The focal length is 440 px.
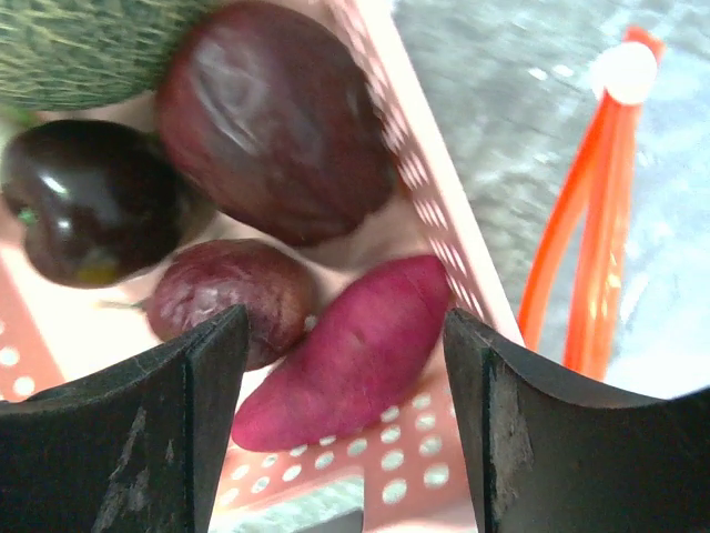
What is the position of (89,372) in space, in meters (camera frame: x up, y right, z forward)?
(-0.055, -0.137, 0.216)

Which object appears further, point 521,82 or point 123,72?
point 521,82

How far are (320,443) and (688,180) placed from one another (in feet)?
0.639

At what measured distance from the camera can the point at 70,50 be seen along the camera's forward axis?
0.390 ft

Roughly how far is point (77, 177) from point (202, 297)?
0.180 ft

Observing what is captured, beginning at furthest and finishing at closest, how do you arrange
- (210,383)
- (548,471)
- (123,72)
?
(123,72) > (210,383) > (548,471)

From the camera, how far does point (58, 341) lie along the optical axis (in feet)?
0.703

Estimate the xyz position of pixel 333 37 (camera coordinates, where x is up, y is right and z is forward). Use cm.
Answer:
(7.4, -1.0, 14.1)

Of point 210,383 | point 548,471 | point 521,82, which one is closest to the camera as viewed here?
point 548,471

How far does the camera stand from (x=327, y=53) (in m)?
0.137

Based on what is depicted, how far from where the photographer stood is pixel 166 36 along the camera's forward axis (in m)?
0.129

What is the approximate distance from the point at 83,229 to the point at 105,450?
0.323 feet

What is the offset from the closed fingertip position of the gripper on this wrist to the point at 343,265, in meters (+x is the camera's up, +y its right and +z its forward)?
(0.016, -0.006, 0.048)

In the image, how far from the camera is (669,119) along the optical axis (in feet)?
0.602

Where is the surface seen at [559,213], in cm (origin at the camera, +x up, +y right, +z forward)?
(2.2, 8.6, 19.0)

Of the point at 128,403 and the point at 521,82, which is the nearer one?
the point at 128,403

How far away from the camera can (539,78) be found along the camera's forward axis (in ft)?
0.605

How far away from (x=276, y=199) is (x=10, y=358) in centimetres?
16.1

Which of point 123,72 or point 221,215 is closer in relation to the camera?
point 123,72

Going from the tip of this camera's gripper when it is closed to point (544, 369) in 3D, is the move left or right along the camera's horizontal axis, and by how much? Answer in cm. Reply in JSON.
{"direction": "right", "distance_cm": 4.1}

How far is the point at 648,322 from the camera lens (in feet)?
0.646

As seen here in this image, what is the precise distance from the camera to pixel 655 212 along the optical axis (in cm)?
18.9

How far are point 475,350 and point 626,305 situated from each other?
0.407 feet

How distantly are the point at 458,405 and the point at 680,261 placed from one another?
0.442 ft

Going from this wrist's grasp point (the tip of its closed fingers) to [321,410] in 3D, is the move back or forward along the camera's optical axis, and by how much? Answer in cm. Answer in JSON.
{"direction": "forward", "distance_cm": 2.0}

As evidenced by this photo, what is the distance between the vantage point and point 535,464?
0.075 metres

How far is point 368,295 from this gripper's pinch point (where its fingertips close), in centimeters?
2.3
